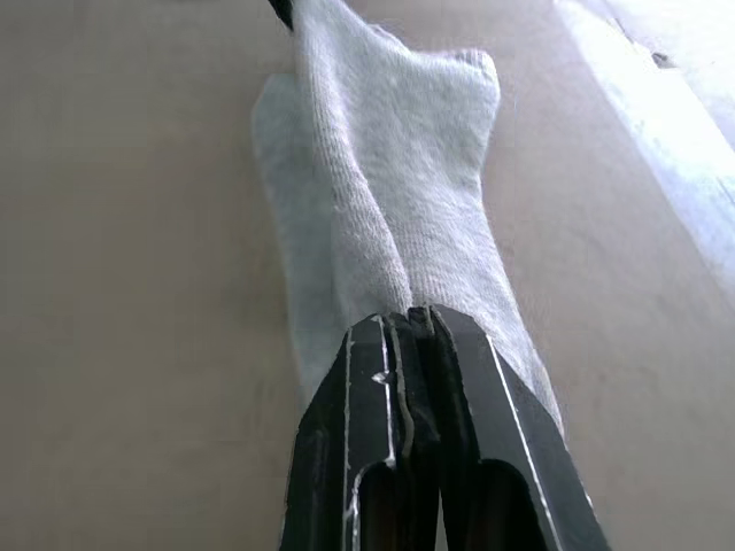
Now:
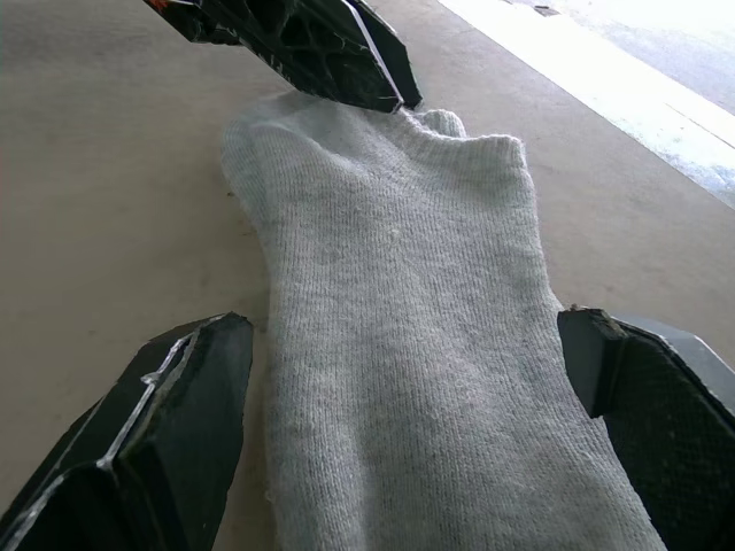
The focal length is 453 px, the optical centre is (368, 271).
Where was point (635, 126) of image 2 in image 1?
[692, 219]
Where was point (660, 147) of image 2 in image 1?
[706, 248]
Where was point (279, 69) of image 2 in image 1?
moved
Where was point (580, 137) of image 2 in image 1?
[636, 213]
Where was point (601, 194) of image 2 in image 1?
[630, 276]
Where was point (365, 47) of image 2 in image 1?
moved
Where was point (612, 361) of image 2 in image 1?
on the gripper
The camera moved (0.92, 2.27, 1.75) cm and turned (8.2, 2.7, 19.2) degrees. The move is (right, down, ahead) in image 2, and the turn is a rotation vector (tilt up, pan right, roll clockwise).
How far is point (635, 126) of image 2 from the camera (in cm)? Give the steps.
Same point in image 1: (692, 219)
Lens distortion: small
With the camera's turn undone = (692, 219) rotated by (-8.2, -2.7, -19.2) degrees = (632, 189)
Parallax in y = 189 − 126 = 63 px
Pixels from centre = 189 − 271 = -82 px
Depth = (focal length × move down − pixels from centre × move ahead) / parallax = (453 × 2.27 − (-82) × 1.75) / 63 = (1028.31 − (-143.5)) / 63 = 1171.81 / 63 = 18.6 cm
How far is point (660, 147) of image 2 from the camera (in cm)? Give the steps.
Same point in image 1: (706, 248)
Lens distortion: small
With the camera's turn undone = (706, 248) rotated by (-8.2, -2.7, -19.2) degrees = (655, 210)
Parallax in y = 210 − 147 = 63 px
Pixels from centre = 210 − 271 = -61 px
Depth = (focal length × move down − pixels from centre × move ahead) / parallax = (453 × 2.27 − (-61) × 1.75) / 63 = (1028.31 − (-106.75)) / 63 = 1135.06 / 63 = 18.0 cm
